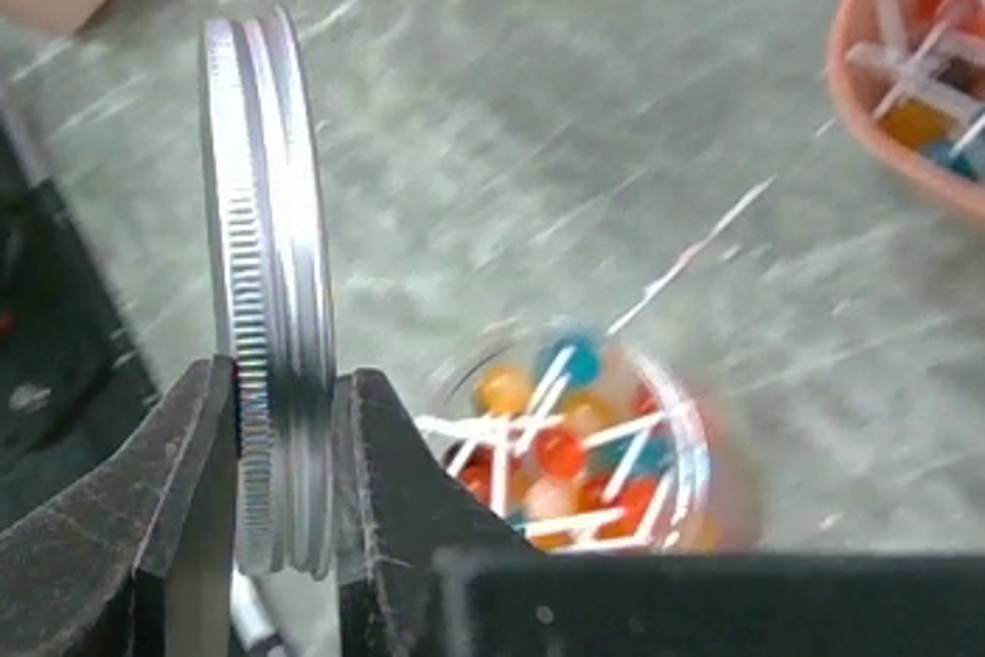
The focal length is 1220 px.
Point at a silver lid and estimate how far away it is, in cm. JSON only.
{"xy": [273, 315], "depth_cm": 14.3}
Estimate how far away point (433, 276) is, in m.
0.420
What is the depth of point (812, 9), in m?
0.365
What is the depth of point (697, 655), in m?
0.033
